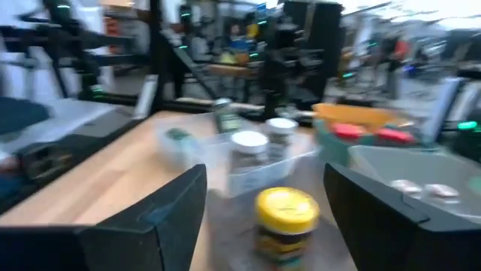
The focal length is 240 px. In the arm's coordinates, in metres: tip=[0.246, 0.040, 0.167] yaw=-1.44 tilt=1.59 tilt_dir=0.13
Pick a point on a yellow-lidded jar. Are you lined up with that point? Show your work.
Yellow-lidded jar: at (285, 214)
Where the gripper would land, going straight down: below the picture
Offset right in the picture: about 0.032 m
Offset up in the picture: about 0.062 m
Picture right, in the arm's axes = (cos(yaw), sin(yaw)) = (cos(-1.44), sin(-1.44)) = (0.130, -0.991)
Picture up, in the arm's axes = (-sin(yaw), cos(yaw)) = (0.991, 0.130)
Move = offset right * picture right + offset up * picture up = 0.032 * (0.130, -0.991) + 0.062 * (0.991, 0.130) = (0.066, -0.024) m
Target = tip + move = (0.246, 0.040) + (0.066, -0.024) = (0.312, 0.016) m
Length of the move = sqrt(0.066^2 + (-0.024)^2) = 0.070 m
Lined up (within 0.02 m)? 0.070 >= 0.02, so no
